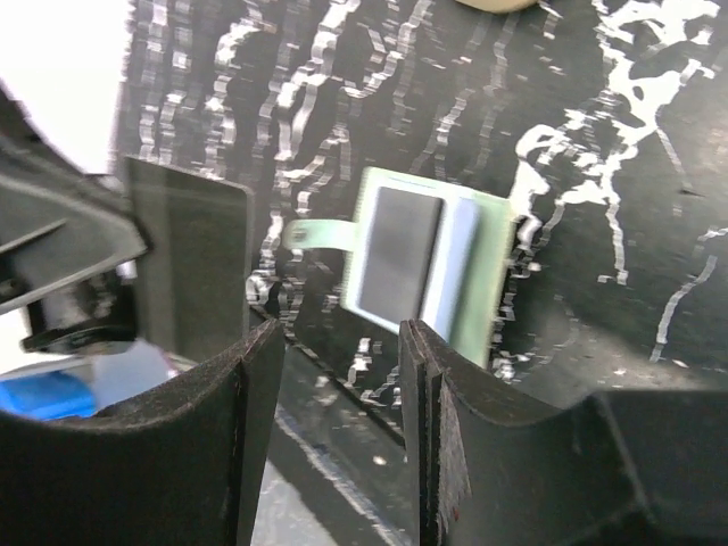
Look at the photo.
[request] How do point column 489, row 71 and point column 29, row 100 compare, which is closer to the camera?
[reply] point column 489, row 71
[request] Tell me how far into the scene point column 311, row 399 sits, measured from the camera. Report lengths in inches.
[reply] 14.8
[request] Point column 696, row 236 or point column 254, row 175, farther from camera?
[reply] point column 254, row 175
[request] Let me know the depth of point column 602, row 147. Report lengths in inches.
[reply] 8.5
